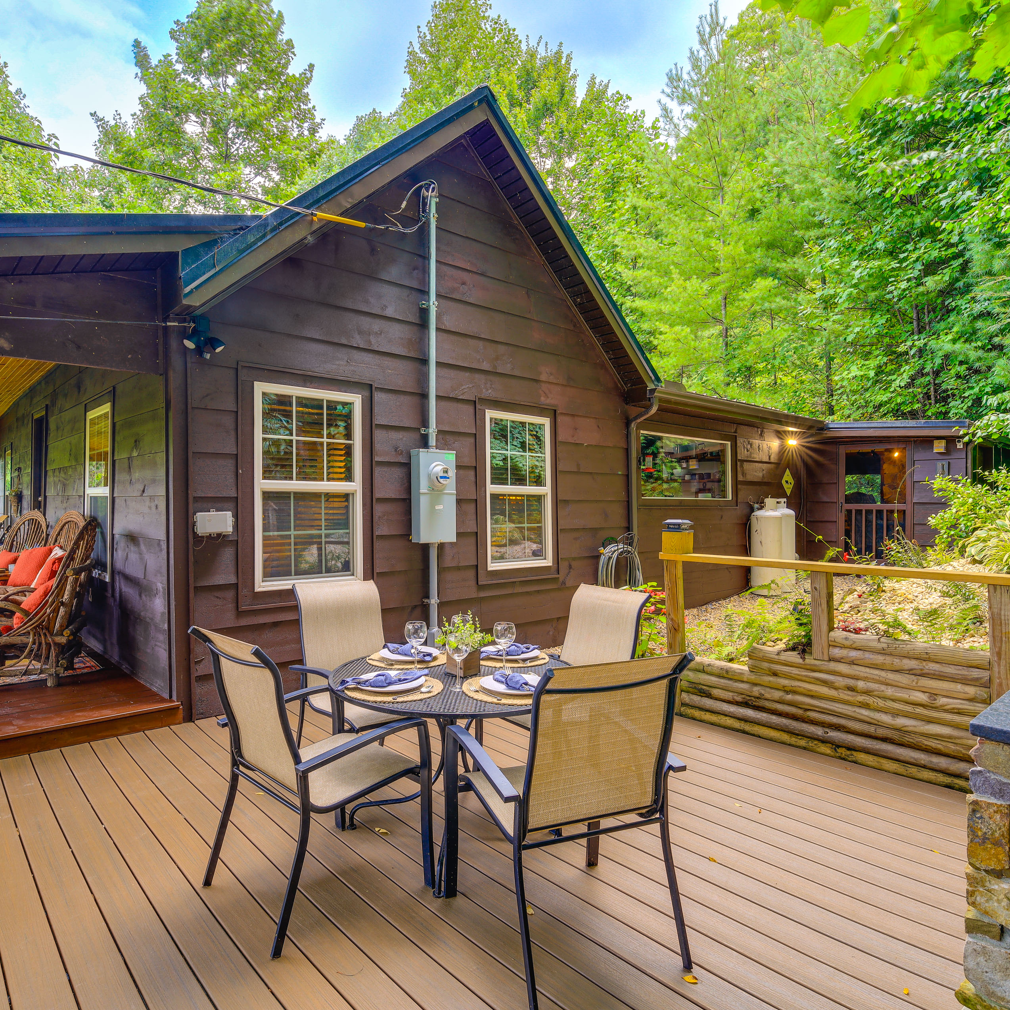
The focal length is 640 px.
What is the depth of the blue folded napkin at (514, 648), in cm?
283.2
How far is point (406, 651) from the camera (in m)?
2.898
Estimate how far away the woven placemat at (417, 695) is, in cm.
235.9
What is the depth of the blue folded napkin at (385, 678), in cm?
243.6
